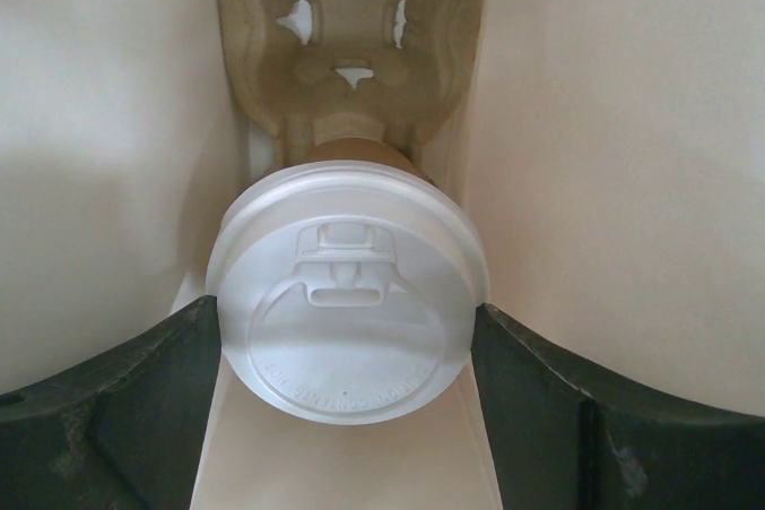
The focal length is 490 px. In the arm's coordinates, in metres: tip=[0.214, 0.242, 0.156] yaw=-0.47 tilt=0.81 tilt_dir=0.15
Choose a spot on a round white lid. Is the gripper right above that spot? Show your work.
Round white lid: at (346, 290)
Spot straight below the gripper: (345, 303)
Offset right in the picture: about -0.009 m
Offset up in the picture: about 0.013 m
Picture right, in the arm's axes = (cos(yaw), sin(yaw)) = (cos(-0.47), sin(-0.47)) = (0.892, -0.453)
Picture up, in the arm's axes = (-sin(yaw), cos(yaw)) = (0.453, 0.892)
Move = offset right * picture right + offset up * picture up = -0.009 * (0.892, -0.453) + 0.013 * (0.453, 0.892) = (-0.002, 0.016) m
New position = tip + move = (0.214, 0.242) + (-0.002, 0.016) = (0.212, 0.258) m
Distance to move = sqrt((-0.002)^2 + 0.016^2) = 0.016 m
Lined up (within 0.02 m)? 0.016 < 0.02, so yes
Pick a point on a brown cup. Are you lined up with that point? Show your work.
Brown cup: at (357, 148)
Spot straight below the gripper: (345, 303)
Offset right in the picture: about 0.053 m
Offset up in the picture: about 0.028 m
Picture right, in the arm's axes = (cos(yaw), sin(yaw)) = (cos(-0.47), sin(-0.47)) = (0.892, -0.453)
Picture up, in the arm's axes = (-sin(yaw), cos(yaw)) = (0.453, 0.892)
Move = offset right * picture right + offset up * picture up = 0.053 * (0.892, -0.453) + 0.028 * (0.453, 0.892) = (0.060, 0.001) m
New position = tip + move = (0.214, 0.242) + (0.060, 0.001) = (0.274, 0.243) m
Distance to move = sqrt(0.060^2 + 0.001^2) = 0.060 m
Lined up (within 0.02 m)? 0.060 >= 0.02, so no
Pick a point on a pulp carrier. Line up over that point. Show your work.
Pulp carrier: at (351, 58)
Spot straight below the gripper: (345, 303)
Offset right in the picture: about 0.063 m
Offset up in the picture: about 0.063 m
Picture right, in the arm's axes = (cos(yaw), sin(yaw)) = (cos(-0.47), sin(-0.47)) = (0.892, -0.453)
Picture up, in the arm's axes = (-sin(yaw), cos(yaw)) = (0.453, 0.892)
Move = offset right * picture right + offset up * picture up = 0.063 * (0.892, -0.453) + 0.063 * (0.453, 0.892) = (0.085, 0.028) m
New position = tip + move = (0.214, 0.242) + (0.085, 0.028) = (0.299, 0.270) m
Distance to move = sqrt(0.085^2 + 0.028^2) = 0.089 m
Already lined up (within 0.02 m)? 0.089 >= 0.02, so no
